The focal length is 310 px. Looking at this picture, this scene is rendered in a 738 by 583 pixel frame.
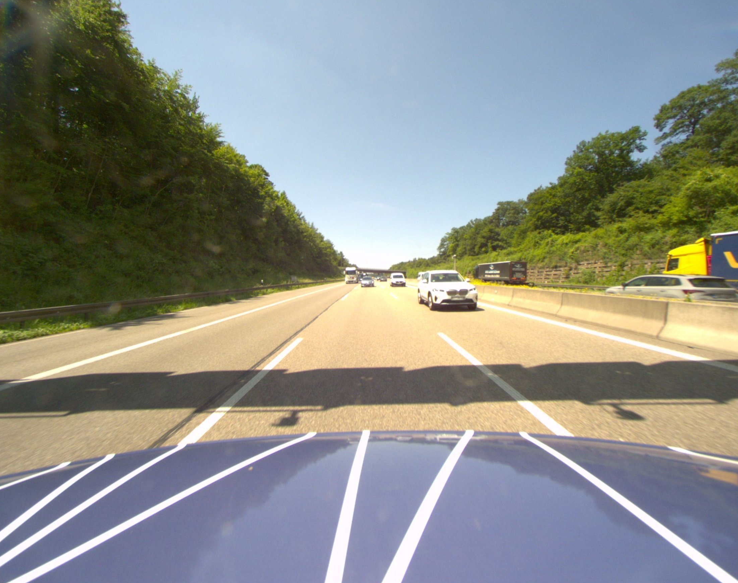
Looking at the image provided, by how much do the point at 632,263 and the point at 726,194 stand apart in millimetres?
10003

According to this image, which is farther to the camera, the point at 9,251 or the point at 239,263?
the point at 239,263

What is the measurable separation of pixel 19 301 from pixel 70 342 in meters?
5.76

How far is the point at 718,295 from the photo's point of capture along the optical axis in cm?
967

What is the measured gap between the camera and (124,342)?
8.47 metres

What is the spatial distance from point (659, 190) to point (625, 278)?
31622 mm

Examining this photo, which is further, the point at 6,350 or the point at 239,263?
the point at 239,263

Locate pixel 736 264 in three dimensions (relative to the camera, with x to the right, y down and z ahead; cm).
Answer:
(1953, -149, 1645)

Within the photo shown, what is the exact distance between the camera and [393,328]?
366 inches

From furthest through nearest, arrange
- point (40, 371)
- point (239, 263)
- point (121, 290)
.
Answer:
1. point (239, 263)
2. point (121, 290)
3. point (40, 371)

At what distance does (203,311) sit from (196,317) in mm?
2792

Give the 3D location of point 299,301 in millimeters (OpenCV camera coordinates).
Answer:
(-4628, 632, 20090)

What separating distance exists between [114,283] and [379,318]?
14.7 meters

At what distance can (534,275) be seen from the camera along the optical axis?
4388 centimetres

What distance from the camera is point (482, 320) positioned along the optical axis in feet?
34.8

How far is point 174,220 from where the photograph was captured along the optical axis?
28090 millimetres

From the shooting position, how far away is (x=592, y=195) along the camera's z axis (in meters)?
67.2

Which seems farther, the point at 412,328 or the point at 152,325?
the point at 152,325

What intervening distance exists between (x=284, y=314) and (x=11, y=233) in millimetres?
14072

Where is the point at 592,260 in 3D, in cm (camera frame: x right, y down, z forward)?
(2976, -420, 4100)

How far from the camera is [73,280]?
14292 mm

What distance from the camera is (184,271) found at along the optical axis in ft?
78.6

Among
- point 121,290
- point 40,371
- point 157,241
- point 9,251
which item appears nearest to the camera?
point 40,371
